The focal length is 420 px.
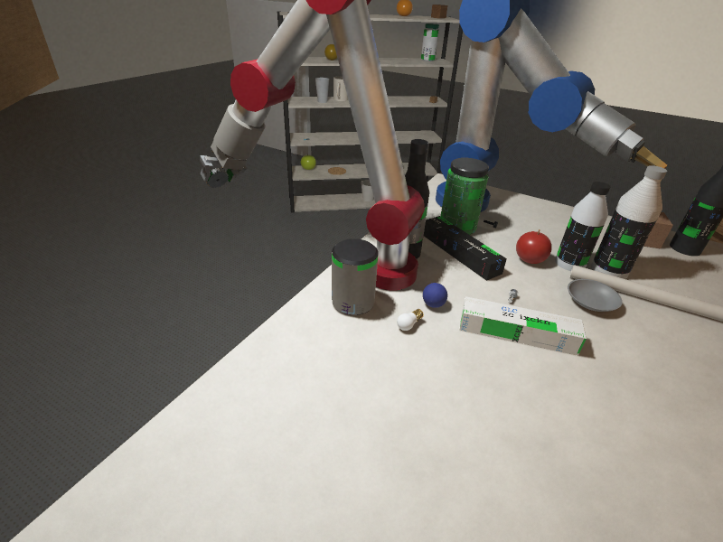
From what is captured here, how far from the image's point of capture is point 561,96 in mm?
818

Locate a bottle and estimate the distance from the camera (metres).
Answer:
(584, 228), 0.784 metres

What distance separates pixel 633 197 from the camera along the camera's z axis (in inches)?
29.24

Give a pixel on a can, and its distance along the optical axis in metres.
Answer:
(353, 276), 0.653 metres

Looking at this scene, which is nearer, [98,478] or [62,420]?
[98,478]

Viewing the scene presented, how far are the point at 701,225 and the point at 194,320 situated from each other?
1.510 m

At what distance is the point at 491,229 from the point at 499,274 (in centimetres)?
18.2

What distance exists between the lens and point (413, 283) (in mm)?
777

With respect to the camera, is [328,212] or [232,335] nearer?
[232,335]

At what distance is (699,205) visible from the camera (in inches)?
33.79

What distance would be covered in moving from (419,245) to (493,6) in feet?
1.516

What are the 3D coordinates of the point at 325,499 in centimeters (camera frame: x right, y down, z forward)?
(-3.9, 25.0, 45.8)

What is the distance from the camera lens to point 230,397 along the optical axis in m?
0.562

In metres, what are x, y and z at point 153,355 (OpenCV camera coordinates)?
(-0.697, 0.283, 1.406)

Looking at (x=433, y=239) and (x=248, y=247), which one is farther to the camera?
(x=248, y=247)

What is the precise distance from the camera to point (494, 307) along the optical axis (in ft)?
2.221

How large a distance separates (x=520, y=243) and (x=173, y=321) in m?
1.251

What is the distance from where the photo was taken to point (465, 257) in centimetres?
82.9

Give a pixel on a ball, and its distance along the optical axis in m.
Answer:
[435, 294], 0.702 m

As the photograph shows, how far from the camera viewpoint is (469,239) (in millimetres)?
848
